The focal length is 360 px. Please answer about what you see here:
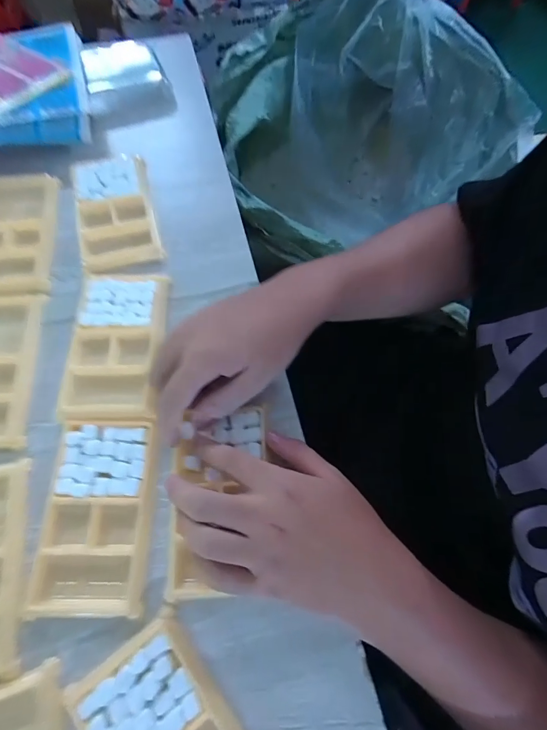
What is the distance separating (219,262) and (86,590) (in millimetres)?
282

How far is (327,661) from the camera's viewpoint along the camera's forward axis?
24.3cm

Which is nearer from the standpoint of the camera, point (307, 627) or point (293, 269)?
point (307, 627)

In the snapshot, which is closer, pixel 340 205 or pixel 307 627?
pixel 307 627

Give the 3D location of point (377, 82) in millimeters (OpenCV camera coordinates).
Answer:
(163, -444, 573)

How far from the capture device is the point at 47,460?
0.284 metres

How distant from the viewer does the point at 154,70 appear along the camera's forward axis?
42.2 cm

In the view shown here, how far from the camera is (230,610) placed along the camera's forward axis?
25.1 cm

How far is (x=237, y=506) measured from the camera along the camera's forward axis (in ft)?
0.754

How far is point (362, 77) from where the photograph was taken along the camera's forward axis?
1.847ft

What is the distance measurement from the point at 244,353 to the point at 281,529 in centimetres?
11.8

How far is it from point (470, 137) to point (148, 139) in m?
0.453

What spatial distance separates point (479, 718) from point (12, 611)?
12.07 inches

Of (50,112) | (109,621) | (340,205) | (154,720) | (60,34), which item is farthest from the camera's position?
(340,205)

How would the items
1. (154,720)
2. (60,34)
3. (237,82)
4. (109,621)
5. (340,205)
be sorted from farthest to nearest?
(340,205), (237,82), (60,34), (109,621), (154,720)

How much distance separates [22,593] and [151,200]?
34.5 cm

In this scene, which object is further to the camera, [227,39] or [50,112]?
[227,39]

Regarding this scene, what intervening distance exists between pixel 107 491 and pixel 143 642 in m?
0.100

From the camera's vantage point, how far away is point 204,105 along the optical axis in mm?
443

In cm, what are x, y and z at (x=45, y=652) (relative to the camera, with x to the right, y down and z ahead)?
(-14.8, 18.7, 23.7)

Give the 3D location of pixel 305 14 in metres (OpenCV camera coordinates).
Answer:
(0.046, -0.501, 0.522)

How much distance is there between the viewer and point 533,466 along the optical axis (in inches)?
9.84

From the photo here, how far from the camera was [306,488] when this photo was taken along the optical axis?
24.0 centimetres
